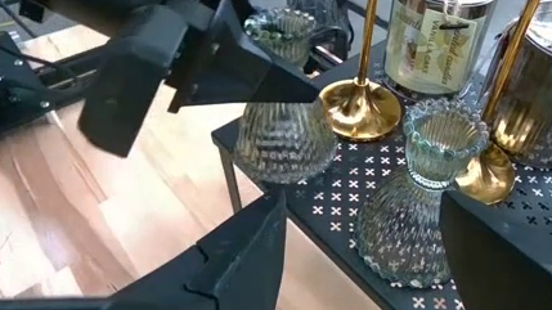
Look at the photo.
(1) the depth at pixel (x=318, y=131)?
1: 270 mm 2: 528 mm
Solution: 1: 270 mm
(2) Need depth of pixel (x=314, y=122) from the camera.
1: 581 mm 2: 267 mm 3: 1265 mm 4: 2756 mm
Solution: 2: 267 mm
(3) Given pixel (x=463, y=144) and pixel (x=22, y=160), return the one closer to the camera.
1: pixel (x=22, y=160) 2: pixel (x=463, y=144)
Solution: 2: pixel (x=463, y=144)
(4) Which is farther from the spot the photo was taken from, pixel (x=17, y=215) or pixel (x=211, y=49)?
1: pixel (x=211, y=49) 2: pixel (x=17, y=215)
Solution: 2: pixel (x=17, y=215)
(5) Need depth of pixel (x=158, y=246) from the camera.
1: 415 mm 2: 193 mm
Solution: 1: 415 mm
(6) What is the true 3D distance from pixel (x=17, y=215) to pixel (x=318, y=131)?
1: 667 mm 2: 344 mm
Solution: 2: 344 mm
